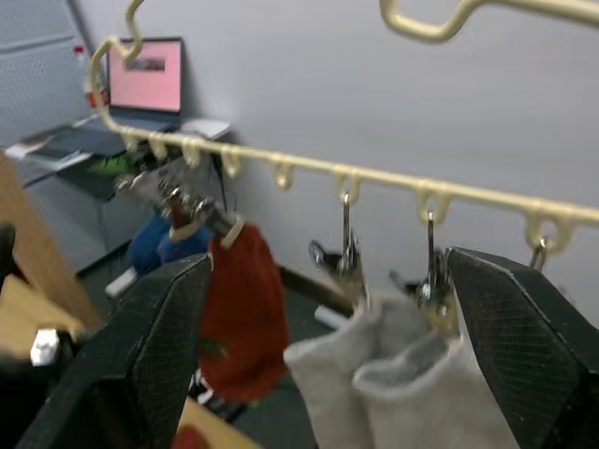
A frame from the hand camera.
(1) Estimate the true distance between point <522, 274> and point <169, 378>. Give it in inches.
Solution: 3.0 inches
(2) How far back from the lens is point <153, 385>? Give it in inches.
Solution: 2.6 inches
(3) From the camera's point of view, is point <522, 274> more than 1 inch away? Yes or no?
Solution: Yes
